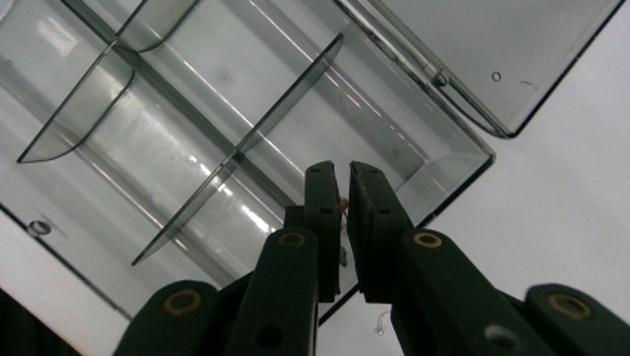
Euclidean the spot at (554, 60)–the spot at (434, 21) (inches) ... 2.0
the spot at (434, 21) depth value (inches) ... 5.1
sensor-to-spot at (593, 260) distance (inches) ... 5.6
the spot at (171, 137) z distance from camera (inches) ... 5.6
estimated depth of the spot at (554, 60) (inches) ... 5.1
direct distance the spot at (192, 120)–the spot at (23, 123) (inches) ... 3.1
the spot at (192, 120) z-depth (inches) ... 5.5
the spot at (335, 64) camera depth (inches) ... 5.3
